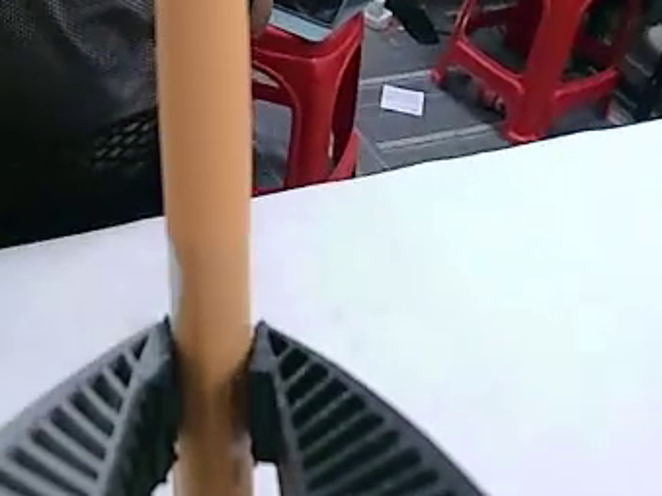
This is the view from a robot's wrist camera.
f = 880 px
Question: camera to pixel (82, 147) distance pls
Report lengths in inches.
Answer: 31.3in

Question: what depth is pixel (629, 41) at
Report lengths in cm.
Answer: 243.0cm

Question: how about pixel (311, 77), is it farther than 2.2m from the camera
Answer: nope

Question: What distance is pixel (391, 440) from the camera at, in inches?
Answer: 4.1in

